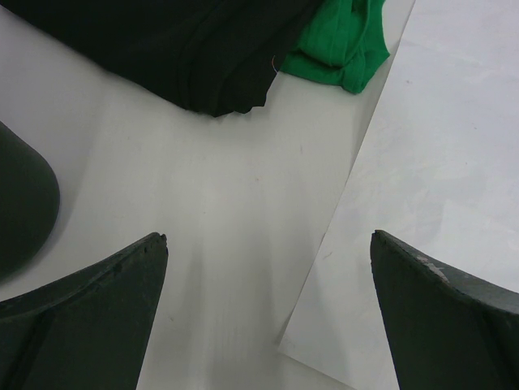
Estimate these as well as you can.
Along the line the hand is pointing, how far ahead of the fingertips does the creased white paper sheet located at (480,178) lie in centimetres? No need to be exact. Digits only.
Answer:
7
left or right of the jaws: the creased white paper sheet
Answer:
right
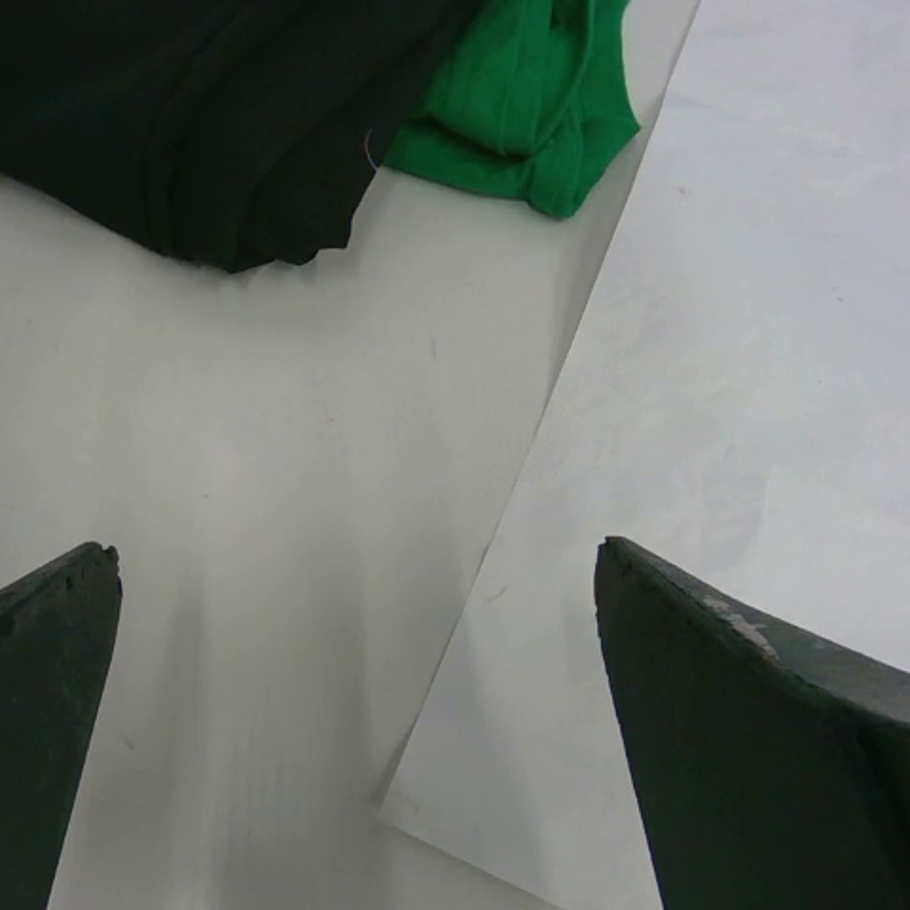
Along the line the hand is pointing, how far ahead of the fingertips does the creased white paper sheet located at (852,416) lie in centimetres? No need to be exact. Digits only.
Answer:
7
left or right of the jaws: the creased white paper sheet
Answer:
right
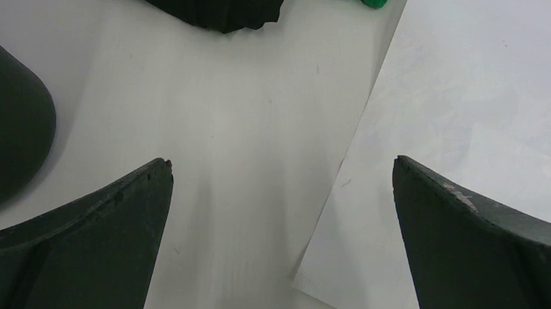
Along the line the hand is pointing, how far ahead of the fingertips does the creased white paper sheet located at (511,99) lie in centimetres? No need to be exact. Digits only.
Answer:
7
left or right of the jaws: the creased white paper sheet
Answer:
right
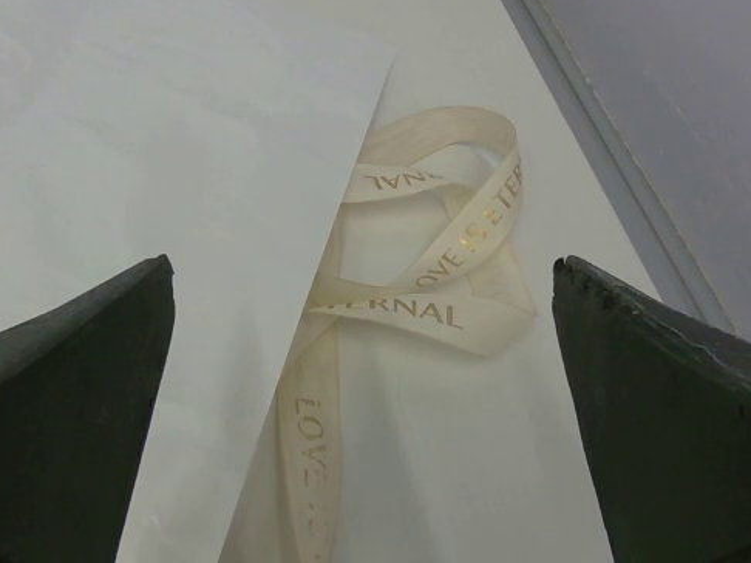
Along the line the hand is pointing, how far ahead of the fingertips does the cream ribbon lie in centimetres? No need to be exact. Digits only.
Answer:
5
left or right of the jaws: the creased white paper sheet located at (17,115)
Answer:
left
